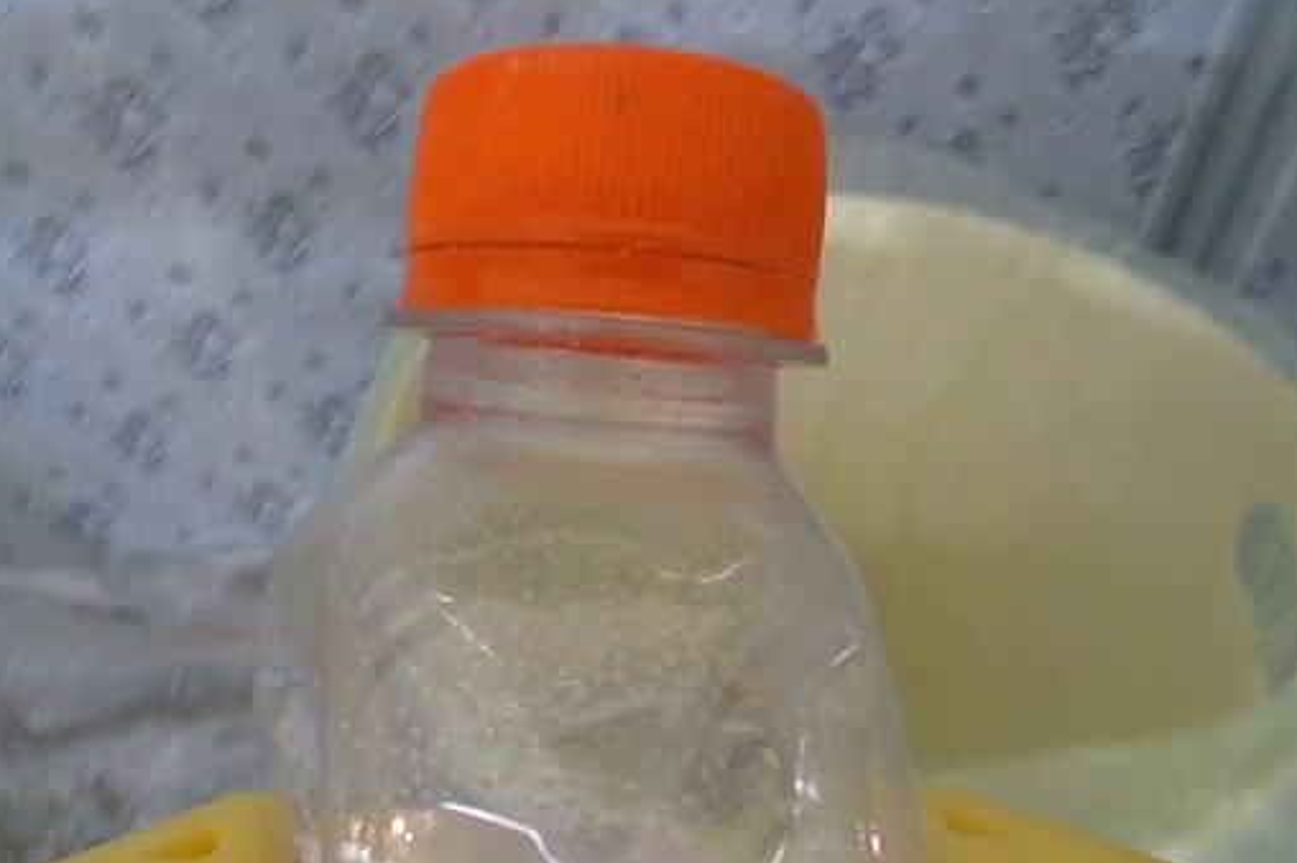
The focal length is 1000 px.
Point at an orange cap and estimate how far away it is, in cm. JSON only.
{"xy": [591, 180], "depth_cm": 7.7}
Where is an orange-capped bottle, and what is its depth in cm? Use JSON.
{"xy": [578, 693], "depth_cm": 7.2}
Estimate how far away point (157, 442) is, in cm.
59.8
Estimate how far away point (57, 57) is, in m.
0.440
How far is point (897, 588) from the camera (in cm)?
46.7
